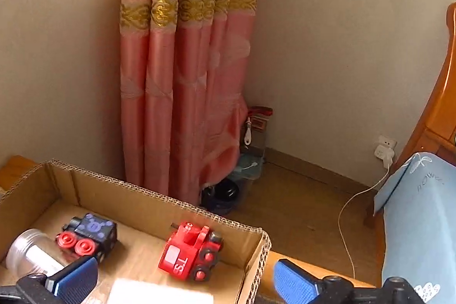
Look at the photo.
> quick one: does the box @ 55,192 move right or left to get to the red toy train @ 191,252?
right
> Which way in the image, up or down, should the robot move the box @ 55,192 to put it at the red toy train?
down
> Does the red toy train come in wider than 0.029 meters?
yes
